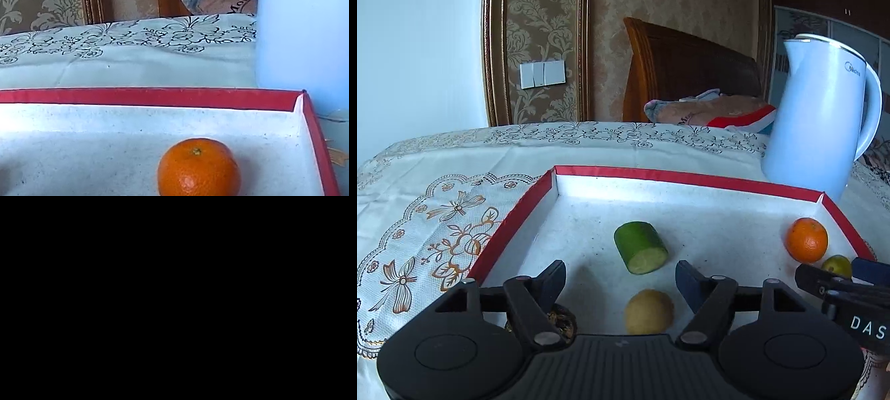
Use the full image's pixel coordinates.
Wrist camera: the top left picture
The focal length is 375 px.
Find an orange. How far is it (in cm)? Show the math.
Position in the image: (199, 175)
Edge pixels: (157, 186), (237, 163)
Size in the image = √((237 - 157)² + (186 - 163)²) = 83 px
True size ≈ 4.2 cm
Depth = focal length × true size / size in the image = 375 × 4.2 / 83 = 19.0 cm
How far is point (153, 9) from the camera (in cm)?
118.8
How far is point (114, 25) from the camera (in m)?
0.531
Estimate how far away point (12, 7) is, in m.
0.830
